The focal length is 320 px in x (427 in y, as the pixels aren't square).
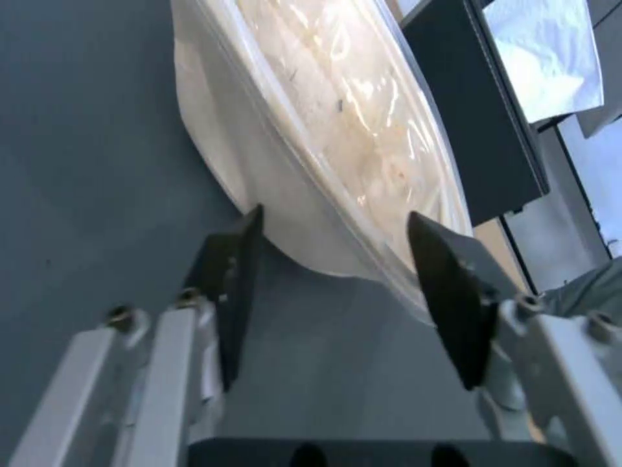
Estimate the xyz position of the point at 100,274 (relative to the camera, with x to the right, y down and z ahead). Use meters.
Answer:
(-0.078, 0.011, 0.116)

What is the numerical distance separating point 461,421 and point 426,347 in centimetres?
6.0

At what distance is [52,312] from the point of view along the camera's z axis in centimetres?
10.4

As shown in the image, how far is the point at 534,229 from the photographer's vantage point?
7.968 feet

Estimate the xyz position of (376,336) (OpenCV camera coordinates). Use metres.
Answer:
(0.045, 0.052, 0.216)

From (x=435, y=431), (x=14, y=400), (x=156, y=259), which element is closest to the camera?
(x=14, y=400)

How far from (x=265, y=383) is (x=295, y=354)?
0.02m

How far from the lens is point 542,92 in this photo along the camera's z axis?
344mm

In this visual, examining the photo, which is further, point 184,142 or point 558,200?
point 558,200

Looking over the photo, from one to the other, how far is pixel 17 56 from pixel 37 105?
1.5 cm

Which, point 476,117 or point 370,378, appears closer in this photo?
point 370,378

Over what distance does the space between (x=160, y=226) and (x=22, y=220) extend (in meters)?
0.04

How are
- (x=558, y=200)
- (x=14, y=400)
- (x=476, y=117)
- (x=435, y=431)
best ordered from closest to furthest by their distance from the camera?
1. (x=14, y=400)
2. (x=435, y=431)
3. (x=476, y=117)
4. (x=558, y=200)

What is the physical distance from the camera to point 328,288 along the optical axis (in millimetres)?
196

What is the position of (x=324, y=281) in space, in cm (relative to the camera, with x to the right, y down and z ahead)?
(0.9, 2.1, 19.5)

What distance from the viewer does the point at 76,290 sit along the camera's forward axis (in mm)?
110

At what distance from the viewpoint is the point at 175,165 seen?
145mm

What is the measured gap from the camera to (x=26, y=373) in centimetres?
9.7

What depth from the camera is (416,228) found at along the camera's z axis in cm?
12.7

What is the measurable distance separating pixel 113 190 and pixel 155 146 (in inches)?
0.97

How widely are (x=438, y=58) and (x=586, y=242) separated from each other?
2671 millimetres

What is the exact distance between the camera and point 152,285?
12.7cm
